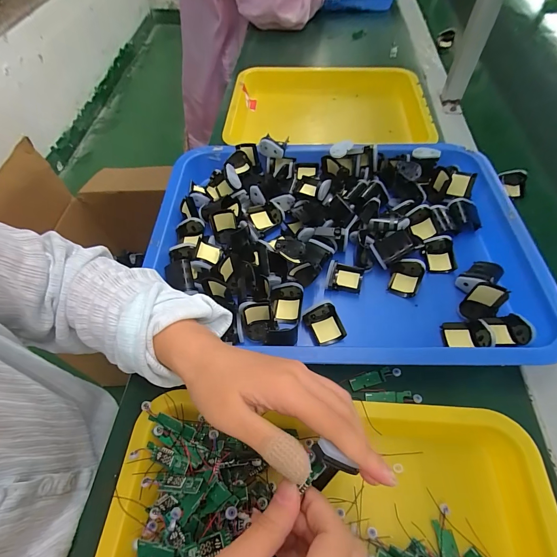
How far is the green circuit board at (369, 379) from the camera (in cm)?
30.8
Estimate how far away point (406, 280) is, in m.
0.346
